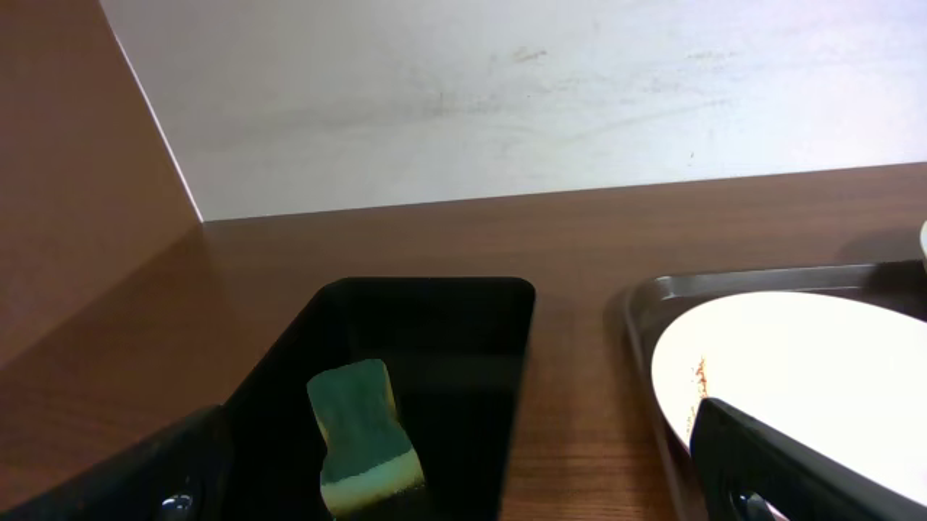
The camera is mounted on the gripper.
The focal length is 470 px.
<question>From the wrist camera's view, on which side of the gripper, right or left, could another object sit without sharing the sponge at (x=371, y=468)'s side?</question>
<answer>right</answer>
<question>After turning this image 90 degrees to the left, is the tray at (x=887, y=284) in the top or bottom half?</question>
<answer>top</answer>
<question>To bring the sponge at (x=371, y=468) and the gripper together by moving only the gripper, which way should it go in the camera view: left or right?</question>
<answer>left</answer>
